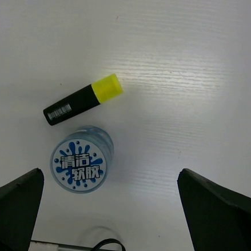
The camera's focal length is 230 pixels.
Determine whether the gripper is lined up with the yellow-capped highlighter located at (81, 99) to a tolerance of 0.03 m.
no
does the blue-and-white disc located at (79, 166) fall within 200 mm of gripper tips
yes
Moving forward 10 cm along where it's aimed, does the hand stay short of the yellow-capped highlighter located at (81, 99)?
yes
